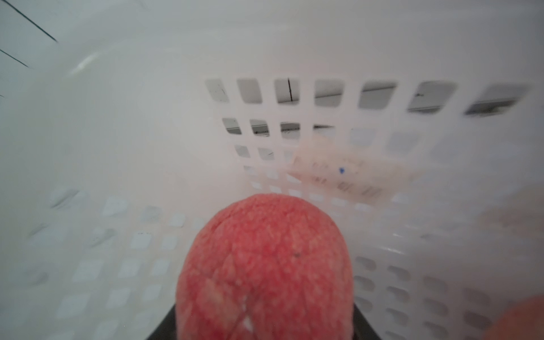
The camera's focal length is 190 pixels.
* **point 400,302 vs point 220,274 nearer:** Point 220,274
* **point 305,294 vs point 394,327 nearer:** Point 305,294
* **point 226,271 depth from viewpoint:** 6.7 cm
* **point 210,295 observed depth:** 6.6 cm
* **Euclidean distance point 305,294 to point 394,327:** 8.0 cm
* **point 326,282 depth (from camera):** 6.5 cm
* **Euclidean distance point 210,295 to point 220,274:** 0.7 cm
